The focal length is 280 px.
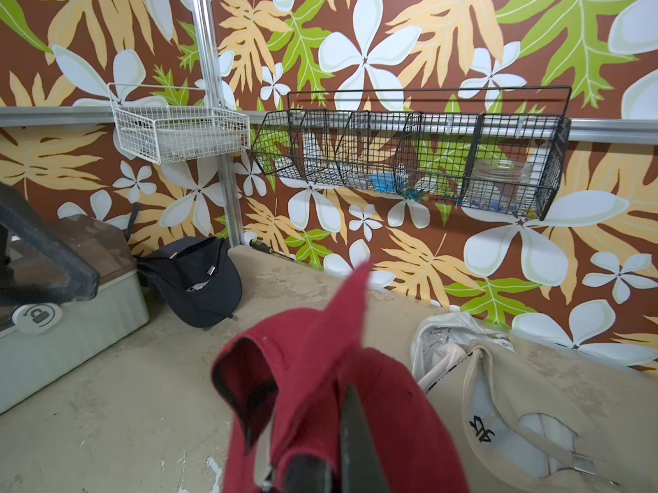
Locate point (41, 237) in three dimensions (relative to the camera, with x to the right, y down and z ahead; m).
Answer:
(-0.151, -0.004, 0.147)

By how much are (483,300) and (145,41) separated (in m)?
0.97

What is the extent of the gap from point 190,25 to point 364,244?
71.1 cm

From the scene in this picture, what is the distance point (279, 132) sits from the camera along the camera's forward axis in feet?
2.46

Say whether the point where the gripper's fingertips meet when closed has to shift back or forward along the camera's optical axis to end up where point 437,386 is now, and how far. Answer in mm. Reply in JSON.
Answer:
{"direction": "forward", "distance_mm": 266}

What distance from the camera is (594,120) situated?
0.42m

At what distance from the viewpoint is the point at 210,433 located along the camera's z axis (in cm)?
41.8

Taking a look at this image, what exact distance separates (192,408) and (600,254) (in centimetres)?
75.0

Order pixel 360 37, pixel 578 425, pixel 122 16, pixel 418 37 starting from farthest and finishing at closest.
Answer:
pixel 122 16
pixel 360 37
pixel 418 37
pixel 578 425

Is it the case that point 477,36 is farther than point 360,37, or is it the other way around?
point 360,37

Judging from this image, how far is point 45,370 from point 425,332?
0.65 metres

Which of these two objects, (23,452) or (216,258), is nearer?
(23,452)

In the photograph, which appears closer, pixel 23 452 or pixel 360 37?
pixel 23 452

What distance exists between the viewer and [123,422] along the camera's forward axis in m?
0.43

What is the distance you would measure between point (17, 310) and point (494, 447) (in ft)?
2.35

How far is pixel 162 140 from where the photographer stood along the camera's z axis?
1.893 ft

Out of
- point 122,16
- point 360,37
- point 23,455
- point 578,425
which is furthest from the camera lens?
point 122,16

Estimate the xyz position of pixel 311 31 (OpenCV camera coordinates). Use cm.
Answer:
(-3.9, -44.6, 61.5)

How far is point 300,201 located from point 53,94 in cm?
54.9

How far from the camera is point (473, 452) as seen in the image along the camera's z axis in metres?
0.35

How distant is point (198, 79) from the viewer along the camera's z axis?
780 millimetres

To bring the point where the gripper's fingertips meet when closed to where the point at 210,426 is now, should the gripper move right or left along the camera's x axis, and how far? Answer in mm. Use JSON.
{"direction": "left", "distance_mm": 182}

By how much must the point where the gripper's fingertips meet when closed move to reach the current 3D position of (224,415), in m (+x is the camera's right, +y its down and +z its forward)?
(-0.167, 0.199, 0.346)

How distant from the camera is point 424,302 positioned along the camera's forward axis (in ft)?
2.34

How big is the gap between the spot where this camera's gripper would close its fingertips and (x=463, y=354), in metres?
0.36

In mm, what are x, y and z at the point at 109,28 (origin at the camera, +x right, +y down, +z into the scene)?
(-467, -433, 593)

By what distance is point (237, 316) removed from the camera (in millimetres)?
650
